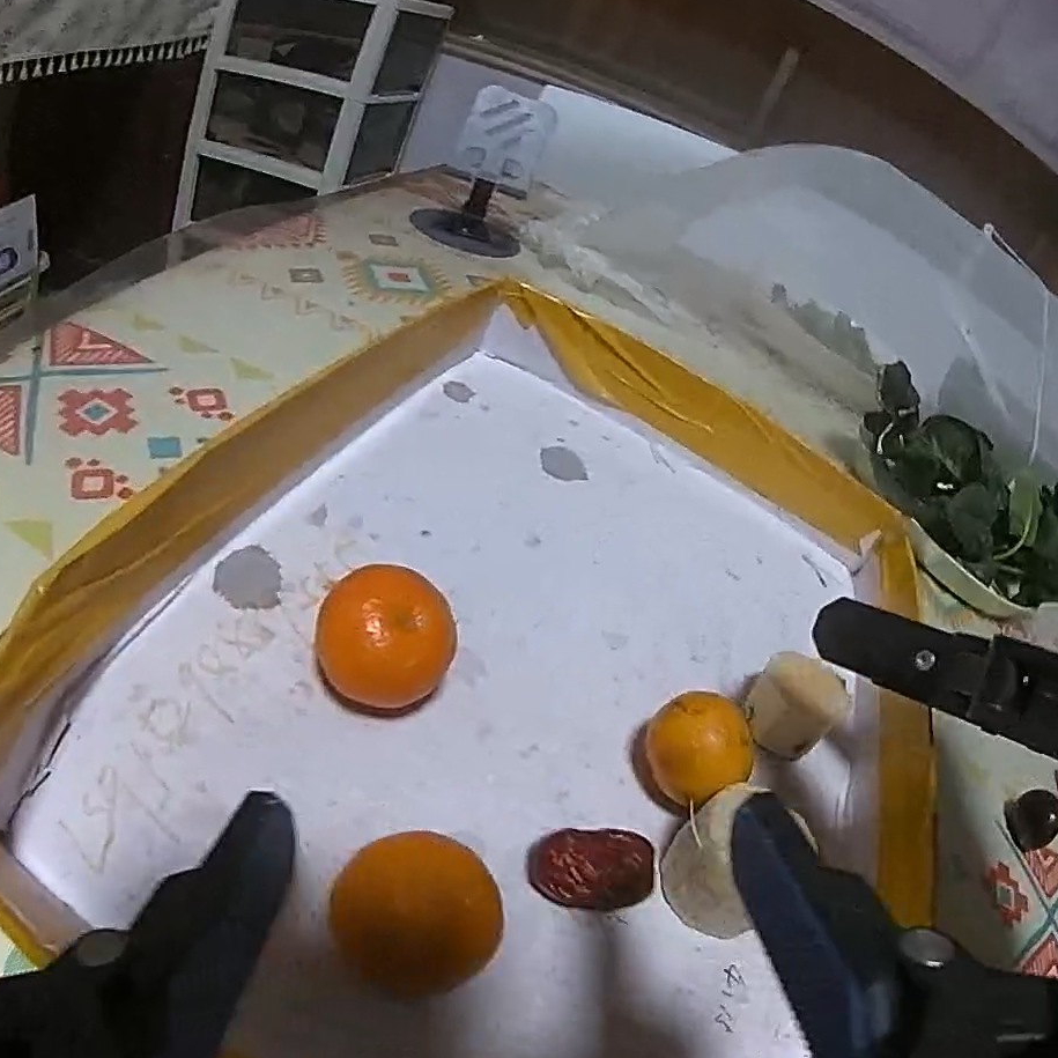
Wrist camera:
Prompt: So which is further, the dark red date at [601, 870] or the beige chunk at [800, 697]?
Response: beige chunk

